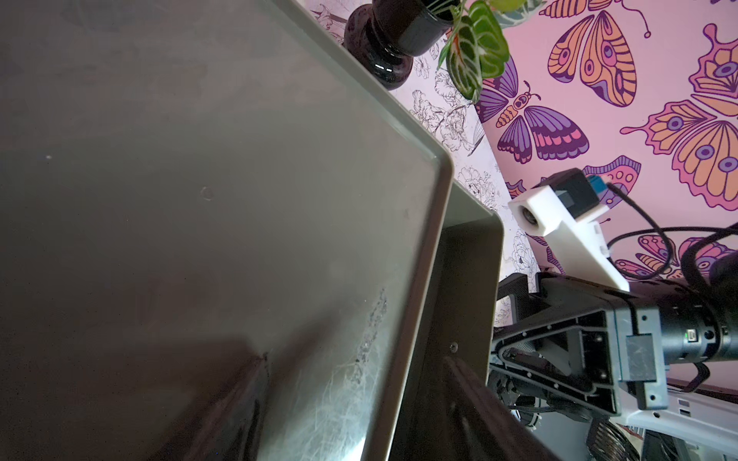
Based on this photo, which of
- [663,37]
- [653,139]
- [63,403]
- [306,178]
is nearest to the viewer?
[63,403]

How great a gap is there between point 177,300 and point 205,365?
0.023 meters

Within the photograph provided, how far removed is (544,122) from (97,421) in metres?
0.752

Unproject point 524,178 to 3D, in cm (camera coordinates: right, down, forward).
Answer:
(41.9, -11.1, 64.7)

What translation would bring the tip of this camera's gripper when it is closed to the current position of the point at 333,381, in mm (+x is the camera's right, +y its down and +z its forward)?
(-10, 12, 16)

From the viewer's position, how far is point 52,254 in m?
0.075

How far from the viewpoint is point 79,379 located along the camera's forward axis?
0.241 feet

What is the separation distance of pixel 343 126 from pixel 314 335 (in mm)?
97

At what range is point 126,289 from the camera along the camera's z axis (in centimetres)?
8.2

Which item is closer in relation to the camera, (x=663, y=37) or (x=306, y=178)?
(x=306, y=178)

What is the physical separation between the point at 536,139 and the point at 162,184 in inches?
28.45

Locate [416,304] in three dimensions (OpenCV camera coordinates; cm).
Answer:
(3.1, 3.9, 13.7)

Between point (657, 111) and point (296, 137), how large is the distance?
66.2cm

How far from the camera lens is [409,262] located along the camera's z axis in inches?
5.65

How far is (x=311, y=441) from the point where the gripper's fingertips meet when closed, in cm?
3.6

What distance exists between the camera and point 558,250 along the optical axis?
0.200 meters

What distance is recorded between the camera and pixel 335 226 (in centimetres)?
12.4

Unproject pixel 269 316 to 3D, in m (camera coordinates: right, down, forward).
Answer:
(-0.035, 0.034, 0.102)

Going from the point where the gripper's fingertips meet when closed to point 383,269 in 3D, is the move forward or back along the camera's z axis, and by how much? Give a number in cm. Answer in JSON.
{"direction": "forward", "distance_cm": 3.9}

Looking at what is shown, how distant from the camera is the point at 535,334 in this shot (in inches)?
6.92

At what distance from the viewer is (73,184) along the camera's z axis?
8.0cm

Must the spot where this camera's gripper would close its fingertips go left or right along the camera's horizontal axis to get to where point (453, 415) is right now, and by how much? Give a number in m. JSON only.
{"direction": "right", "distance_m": 0.032}

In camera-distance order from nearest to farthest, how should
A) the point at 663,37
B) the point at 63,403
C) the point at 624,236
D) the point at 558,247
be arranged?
the point at 63,403 < the point at 558,247 < the point at 663,37 < the point at 624,236

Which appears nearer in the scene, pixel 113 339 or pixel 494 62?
pixel 113 339

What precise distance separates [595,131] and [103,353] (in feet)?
2.431

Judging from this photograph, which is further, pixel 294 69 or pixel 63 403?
pixel 294 69

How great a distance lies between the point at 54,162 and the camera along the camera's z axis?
7.9cm
